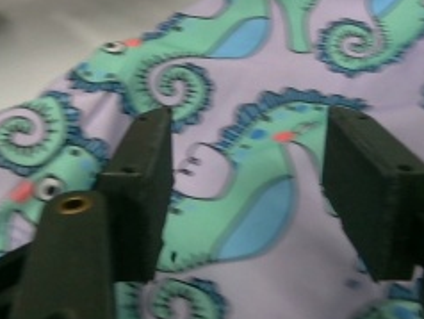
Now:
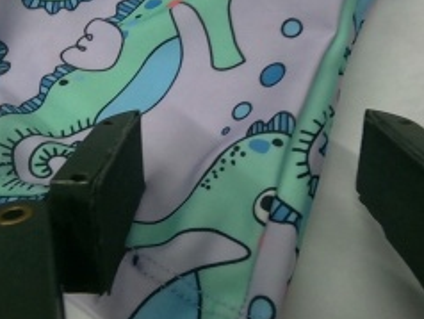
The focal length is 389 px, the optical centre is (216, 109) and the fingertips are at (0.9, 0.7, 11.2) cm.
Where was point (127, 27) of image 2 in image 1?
[237, 158]
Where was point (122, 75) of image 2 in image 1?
[234, 209]
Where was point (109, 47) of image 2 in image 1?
[216, 175]
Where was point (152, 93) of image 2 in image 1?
[265, 232]
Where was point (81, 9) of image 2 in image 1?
[186, 132]
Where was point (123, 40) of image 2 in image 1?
[234, 170]
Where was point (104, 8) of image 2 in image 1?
[208, 132]
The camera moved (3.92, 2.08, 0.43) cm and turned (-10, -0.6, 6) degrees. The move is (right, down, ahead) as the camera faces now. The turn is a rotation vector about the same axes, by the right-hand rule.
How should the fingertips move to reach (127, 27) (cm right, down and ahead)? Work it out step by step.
Match in image 1: (237, 158)
Lens distortion: small
Corrected for the turn = (237, 158) rotated by (10, 0.6, -6) degrees = (242, 87)
Parallax in x = 242 - 127 = 115 px
Pixels from centre = 242 - 216 = 26 px
Depth = (focal length * move right - pixels from centre * move ahead) / parallax = (389 * 3.92 - 26 * 0.43) / 115 = (1524.88 - 11.18) / 115 = 1513.7 / 115 = 13.2 cm
Right of the camera = (x - centre x) * depth / focal length = (127 - 216) * 13.2 / 389 = -3.0 cm
Down from the camera = (y - centre y) * depth / focal length = (27 - 109) * 13.2 / 389 = -2.8 cm
Offset = (right, down, depth) - fingertips = (-3.0, -2.8, 13.2) - (0.9, 0.7, 11.2) = (-3.9, -3.5, 2.0) cm
Is that point where the fingertips would close? no
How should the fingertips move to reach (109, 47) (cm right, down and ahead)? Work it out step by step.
Match in image 1: (216, 175)
Lens distortion: small
Corrected for the turn = (216, 175) rotated by (10, 0.6, -6) degrees = (223, 106)
Parallax in x = 223 - 109 = 114 px
Pixels from centre = 223 - 216 = 7 px
Depth = (focal length * move right - pixels from centre * move ahead) / parallax = (389 * 3.92 - 7 * 0.43) / 114 = (1524.88 - 3.01) / 114 = 1521.87 / 114 = 13.3 cm
Right of the camera = (x - centre x) * depth / focal length = (109 - 216) * 13.3 / 389 = -3.7 cm
Down from the camera = (y - centre y) * depth / focal length = (47 - 109) * 13.3 / 389 = -2.1 cm
Offset = (right, down, depth) - fingertips = (-3.7, -2.1, 13.3) - (0.9, 0.7, 11.2) = (-4.6, -2.8, 2.1) cm
Is that point where the fingertips would close? no
